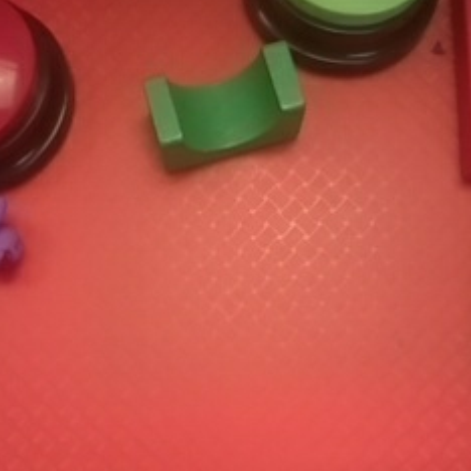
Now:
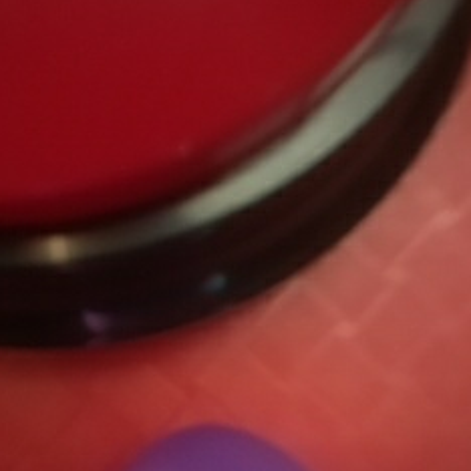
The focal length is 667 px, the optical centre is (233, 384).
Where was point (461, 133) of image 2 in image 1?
[73, 142]
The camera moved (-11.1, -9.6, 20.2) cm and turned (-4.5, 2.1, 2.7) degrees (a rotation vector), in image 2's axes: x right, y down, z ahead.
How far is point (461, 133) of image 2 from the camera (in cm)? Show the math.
Match in image 1: (73, 142)
Lens distortion: too large to triangulate
Depth ≈ 7.3 cm
